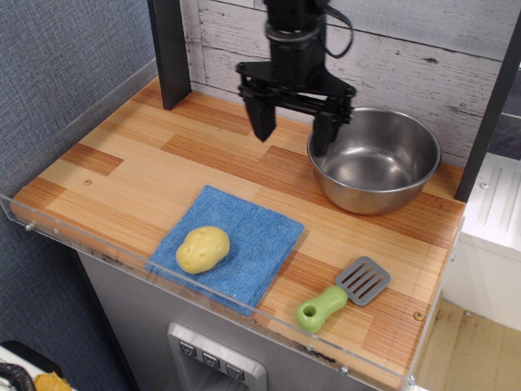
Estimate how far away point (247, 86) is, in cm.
41.4
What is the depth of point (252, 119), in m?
0.428
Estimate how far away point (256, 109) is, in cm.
41.7
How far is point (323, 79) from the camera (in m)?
0.389
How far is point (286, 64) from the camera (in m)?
0.372
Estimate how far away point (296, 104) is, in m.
0.404
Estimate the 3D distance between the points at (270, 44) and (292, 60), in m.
0.020
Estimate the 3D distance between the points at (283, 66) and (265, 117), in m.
0.068
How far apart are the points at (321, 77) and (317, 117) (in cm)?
3.2
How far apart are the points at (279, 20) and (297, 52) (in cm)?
2.6
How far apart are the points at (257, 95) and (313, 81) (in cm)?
4.9
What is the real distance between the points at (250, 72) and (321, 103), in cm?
6.3
